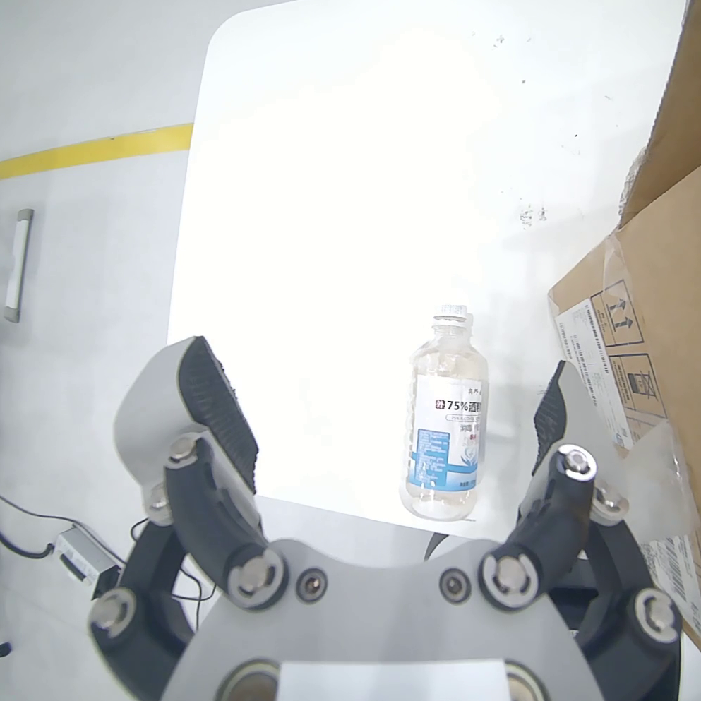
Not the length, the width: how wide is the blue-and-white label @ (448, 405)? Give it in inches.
roughly 2.1 in
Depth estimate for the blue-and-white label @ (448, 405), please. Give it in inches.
roughly 10.6 in
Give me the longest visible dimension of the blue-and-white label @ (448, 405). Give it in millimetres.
roughly 88 mm
